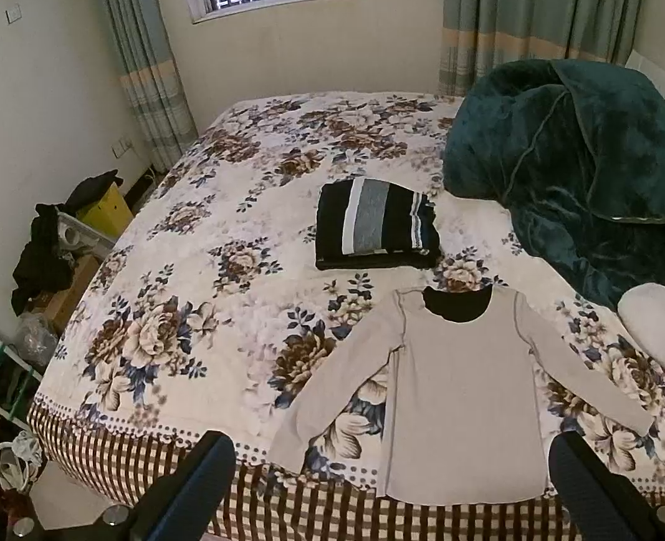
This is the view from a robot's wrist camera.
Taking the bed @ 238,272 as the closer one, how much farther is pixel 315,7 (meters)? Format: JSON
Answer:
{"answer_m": 0.574}
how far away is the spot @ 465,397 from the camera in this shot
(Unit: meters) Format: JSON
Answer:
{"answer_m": 0.669}
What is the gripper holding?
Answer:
Nothing
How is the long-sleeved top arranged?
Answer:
It is spread out flat with its sleeves extended.
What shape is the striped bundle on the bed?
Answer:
The striped bundle is roughly rectangular.
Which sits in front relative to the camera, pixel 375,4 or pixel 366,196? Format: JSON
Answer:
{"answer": "pixel 366,196"}
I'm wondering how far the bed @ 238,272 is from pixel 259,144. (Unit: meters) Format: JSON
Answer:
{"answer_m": 0.658}
